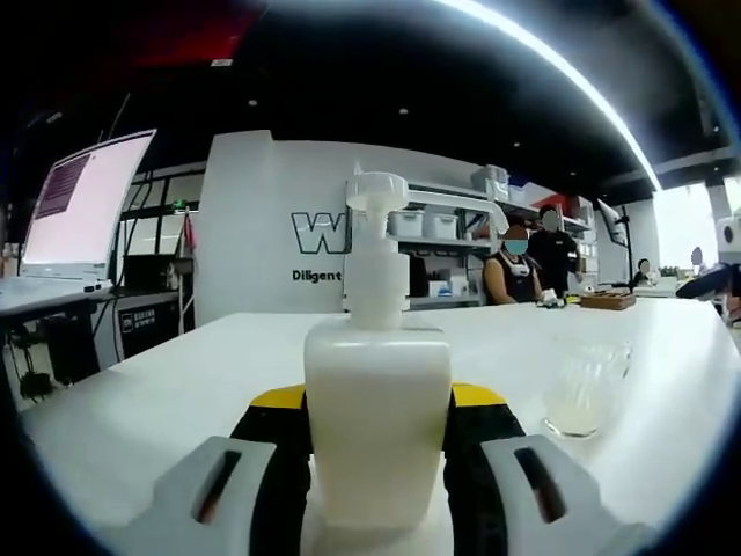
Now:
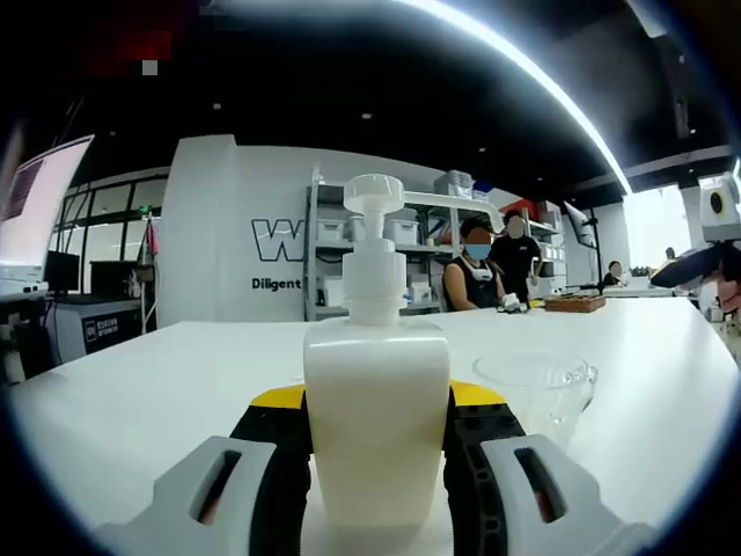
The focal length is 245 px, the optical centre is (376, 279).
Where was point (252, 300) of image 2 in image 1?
[293, 292]
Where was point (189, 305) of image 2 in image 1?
[228, 296]
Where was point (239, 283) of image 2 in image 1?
[279, 274]
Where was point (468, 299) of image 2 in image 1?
[507, 293]
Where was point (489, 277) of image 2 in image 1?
[526, 272]
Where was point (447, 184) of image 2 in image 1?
[484, 179]
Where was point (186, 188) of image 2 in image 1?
[224, 182]
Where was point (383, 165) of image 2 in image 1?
[421, 159]
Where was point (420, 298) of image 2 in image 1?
[459, 291]
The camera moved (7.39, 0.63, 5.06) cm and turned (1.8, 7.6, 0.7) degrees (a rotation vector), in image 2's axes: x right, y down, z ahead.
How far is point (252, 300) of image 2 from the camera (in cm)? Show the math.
In image 1: (293, 292)
Lens distortion: too large to triangulate
Depth ~ 220.9 cm
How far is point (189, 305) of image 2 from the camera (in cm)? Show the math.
In image 1: (228, 296)
Lens distortion: too large to triangulate
Depth ~ 190.0 cm
